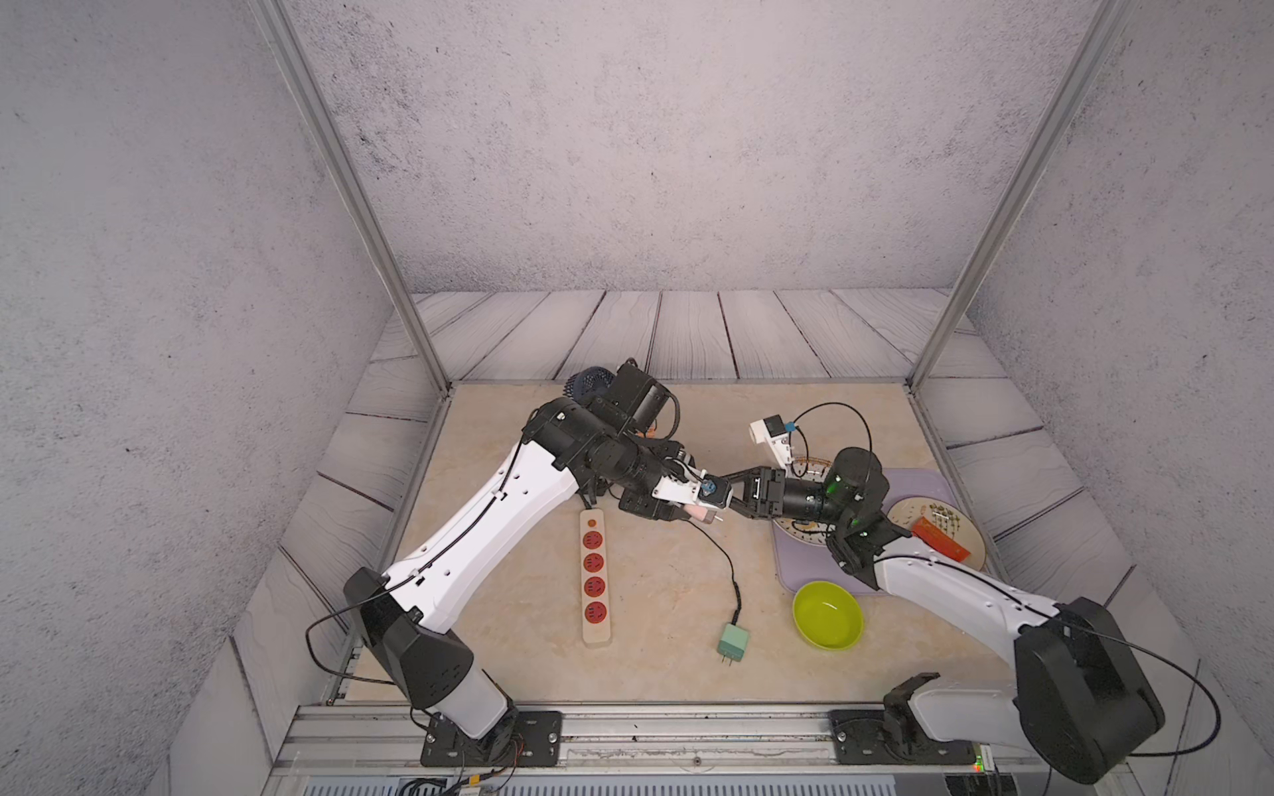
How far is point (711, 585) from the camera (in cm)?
90.5
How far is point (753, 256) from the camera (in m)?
1.013
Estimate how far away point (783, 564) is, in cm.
92.1
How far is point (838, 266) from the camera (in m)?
1.035
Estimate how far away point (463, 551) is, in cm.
43.3
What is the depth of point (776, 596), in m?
0.890
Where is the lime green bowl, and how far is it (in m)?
(829, 617), 0.866 m
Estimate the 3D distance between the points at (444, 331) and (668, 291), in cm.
52.8
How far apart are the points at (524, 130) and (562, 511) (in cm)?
69.1
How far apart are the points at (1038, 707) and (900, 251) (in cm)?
83.7
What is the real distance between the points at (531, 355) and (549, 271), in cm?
23.6
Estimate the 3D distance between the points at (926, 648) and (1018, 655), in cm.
45.7
